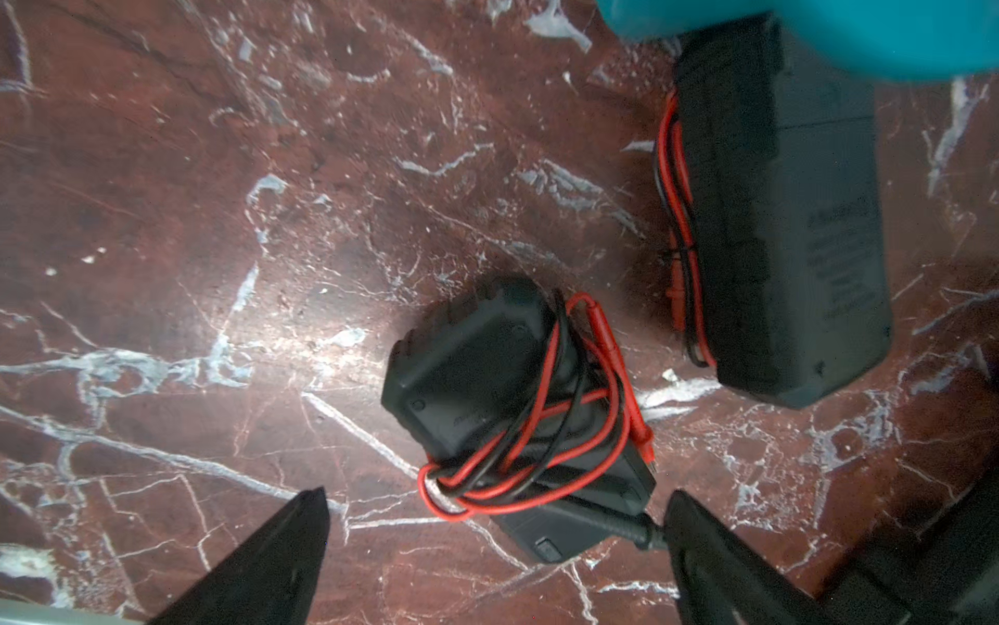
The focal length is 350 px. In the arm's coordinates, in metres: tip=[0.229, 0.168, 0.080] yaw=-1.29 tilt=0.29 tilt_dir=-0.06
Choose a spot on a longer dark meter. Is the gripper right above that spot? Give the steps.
Longer dark meter: pixel (783, 216)
Spot straight below the gripper: (486, 455)
Gap right in the image: about 0.089 m
Gap up in the image: about 0.073 m
Image right, in the arm's axes = (cos(yaw), sin(yaw)) = (cos(-1.29), sin(-1.29)) = (0.277, -0.961)
Image up, in the arm's axes = (-sin(yaw), cos(yaw)) = (0.961, 0.277)
Move = gap right * image right + gap up * image up = 0.089 * (0.277, -0.961) + 0.073 * (0.961, 0.277) = (0.095, -0.065) m
Goal = tip + move = (0.229, 0.168) + (0.095, -0.065) = (0.324, 0.103) m
Length of the move = sqrt(0.095^2 + (-0.065)^2) = 0.115 m
Lined up (within 0.02 m)? 0.115 >= 0.02, so no
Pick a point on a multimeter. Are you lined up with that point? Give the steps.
Multimeter: pixel (487, 389)
Spot straight below the gripper: (486, 455)
Gap right in the image: about 0.001 m
Gap up in the image: about 0.019 m
Image right, in the arm's axes = (cos(yaw), sin(yaw)) = (cos(-1.29), sin(-1.29)) = (0.277, -0.961)
Image up, in the arm's axes = (-sin(yaw), cos(yaw)) = (0.961, 0.277)
Move = gap right * image right + gap up * image up = 0.001 * (0.277, -0.961) + 0.019 * (0.961, 0.277) = (0.019, 0.004) m
Goal = tip + move = (0.229, 0.168) + (0.019, 0.004) = (0.248, 0.172) m
Length of the move = sqrt(0.019^2 + 0.004^2) = 0.019 m
Lined up (within 0.02 m)? 0.019 < 0.02, so yes
